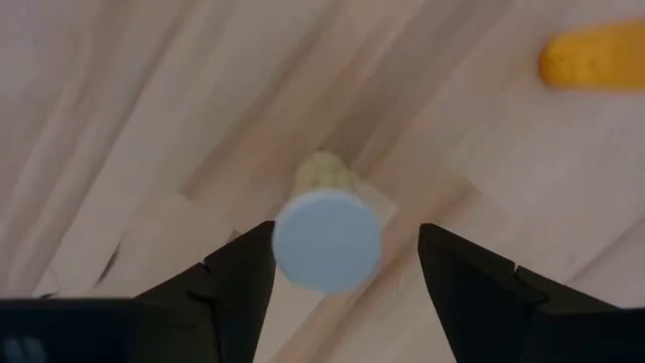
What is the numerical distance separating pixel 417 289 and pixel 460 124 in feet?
0.262

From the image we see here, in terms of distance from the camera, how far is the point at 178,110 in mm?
124

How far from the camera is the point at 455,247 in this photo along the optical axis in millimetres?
85

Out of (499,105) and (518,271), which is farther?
(499,105)

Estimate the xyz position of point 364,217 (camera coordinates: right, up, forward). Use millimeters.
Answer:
(9, -7, 76)

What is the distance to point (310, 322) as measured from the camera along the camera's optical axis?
16.0 centimetres

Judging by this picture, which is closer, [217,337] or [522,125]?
[217,337]

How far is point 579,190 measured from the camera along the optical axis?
14.4 cm

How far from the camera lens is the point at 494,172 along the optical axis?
0.140 m

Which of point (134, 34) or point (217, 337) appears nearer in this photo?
point (217, 337)

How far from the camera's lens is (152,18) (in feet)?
0.373

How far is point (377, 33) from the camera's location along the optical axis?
119 millimetres

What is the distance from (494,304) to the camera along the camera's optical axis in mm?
68

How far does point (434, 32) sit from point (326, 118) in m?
0.051

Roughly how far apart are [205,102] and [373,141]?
67 mm

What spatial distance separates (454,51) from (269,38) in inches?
2.72

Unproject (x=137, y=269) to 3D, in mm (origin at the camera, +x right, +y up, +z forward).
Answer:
(-84, -38, 146)
